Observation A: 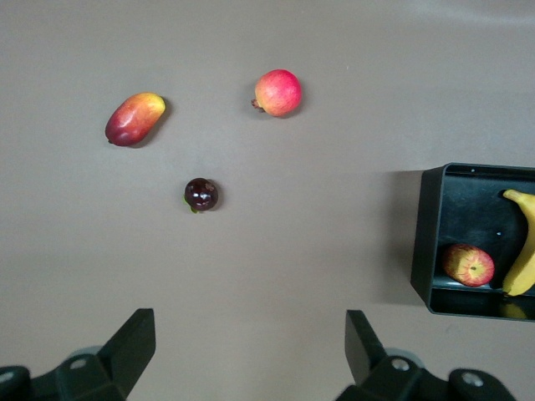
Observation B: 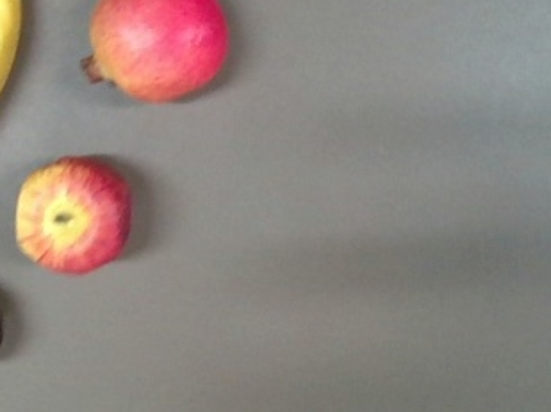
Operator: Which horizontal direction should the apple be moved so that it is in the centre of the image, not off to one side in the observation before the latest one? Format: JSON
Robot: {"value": "left"}
